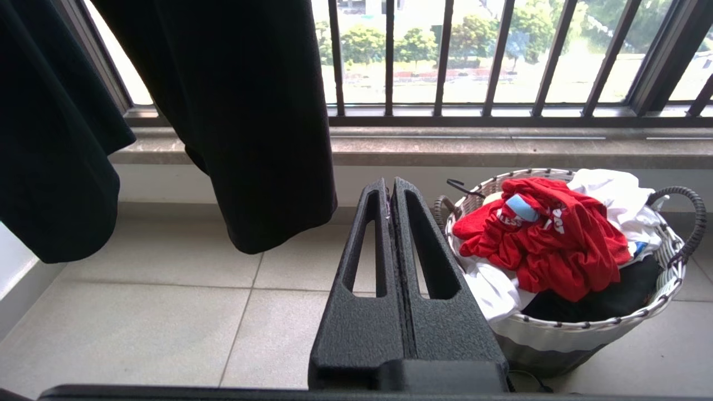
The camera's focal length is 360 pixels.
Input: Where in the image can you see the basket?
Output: (585, 323)
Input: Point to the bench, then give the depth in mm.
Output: No bench visible
